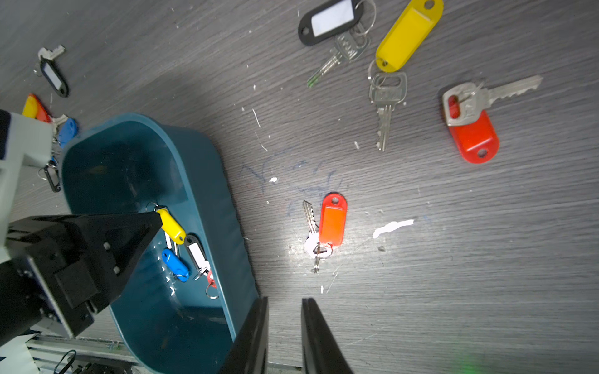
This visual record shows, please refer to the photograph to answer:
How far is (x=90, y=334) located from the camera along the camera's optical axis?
0.41 metres

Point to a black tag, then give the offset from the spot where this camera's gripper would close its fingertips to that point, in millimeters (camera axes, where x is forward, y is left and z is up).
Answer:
[196,253], offset (157, 115, -23)

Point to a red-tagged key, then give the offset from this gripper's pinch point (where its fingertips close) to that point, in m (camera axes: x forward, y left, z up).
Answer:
(332, 220), offset (0.095, -0.036, 0.023)

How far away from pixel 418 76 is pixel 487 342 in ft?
0.68

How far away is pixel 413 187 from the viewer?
0.545 ft

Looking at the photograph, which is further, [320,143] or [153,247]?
[153,247]

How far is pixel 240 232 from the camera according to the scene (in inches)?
8.79

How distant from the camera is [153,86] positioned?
23.2cm

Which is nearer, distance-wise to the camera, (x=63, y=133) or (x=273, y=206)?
(x=273, y=206)

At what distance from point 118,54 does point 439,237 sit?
0.37 meters

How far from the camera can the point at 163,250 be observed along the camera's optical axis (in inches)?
10.53

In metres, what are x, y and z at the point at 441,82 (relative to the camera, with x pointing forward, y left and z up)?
(0.145, -0.104, 0.068)

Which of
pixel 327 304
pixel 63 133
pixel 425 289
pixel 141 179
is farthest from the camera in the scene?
pixel 63 133

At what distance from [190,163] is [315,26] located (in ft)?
0.45

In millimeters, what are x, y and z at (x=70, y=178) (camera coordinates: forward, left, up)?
(205, 216, 8)

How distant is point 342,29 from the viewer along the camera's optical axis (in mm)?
154

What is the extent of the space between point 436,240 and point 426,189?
0.04 m

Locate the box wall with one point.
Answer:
[207,168]

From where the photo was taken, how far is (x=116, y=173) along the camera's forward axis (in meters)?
0.24

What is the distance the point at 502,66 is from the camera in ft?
0.44
